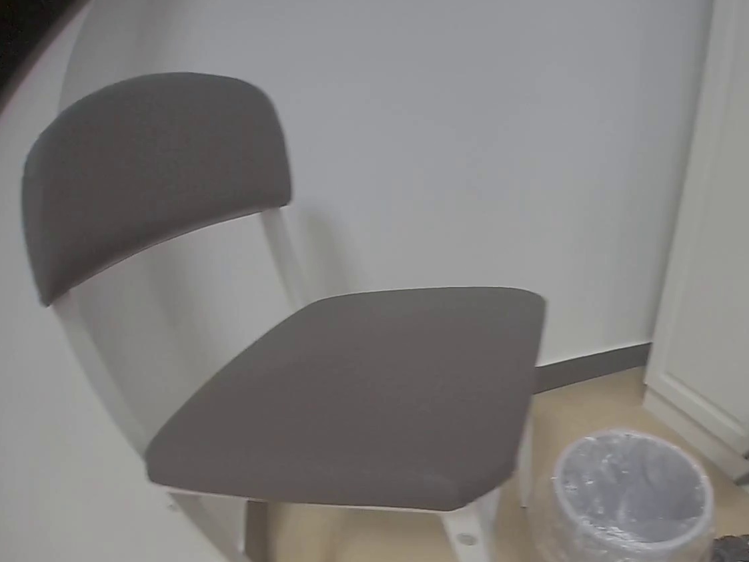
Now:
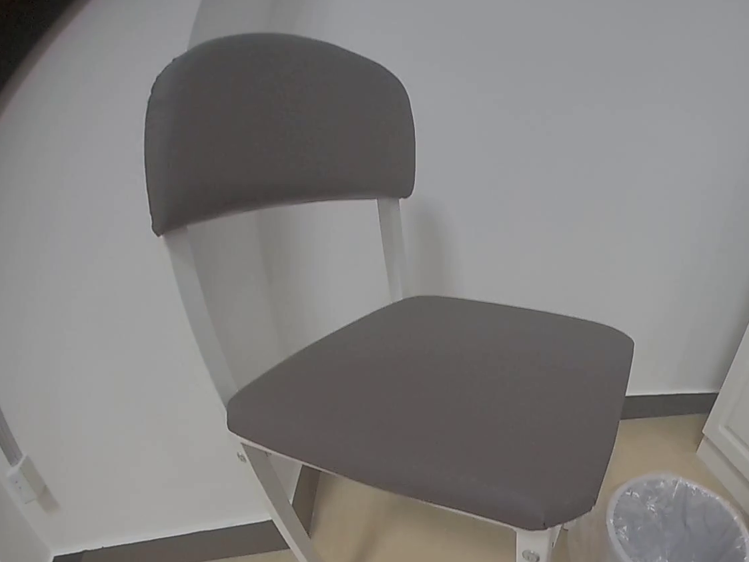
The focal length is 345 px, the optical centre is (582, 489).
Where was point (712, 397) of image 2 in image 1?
[647, 347]
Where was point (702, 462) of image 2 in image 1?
[650, 413]
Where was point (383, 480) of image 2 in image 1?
[296, 495]
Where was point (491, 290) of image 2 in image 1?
[399, 280]
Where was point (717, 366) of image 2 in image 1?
[645, 315]
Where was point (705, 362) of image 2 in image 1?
[632, 312]
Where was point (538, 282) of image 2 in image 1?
[446, 261]
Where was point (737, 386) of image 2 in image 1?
[668, 331]
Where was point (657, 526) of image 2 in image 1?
[615, 485]
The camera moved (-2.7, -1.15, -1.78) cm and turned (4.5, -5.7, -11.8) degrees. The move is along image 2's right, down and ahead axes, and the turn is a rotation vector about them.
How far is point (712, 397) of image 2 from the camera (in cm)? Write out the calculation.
Match in image 1: (647, 347)
Lens distortion: too large to triangulate
Estimated depth: about 121.9 cm
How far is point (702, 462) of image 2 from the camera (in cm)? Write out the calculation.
Match in image 1: (650, 413)
Lens distortion: small
With the camera's turn undone = (650, 413) rotated by (-4.5, 5.7, 11.8) degrees = (697, 458)
Shift in x = 697 - 702 = -5 px, too small to triangulate
Estimated depth: about 103.5 cm
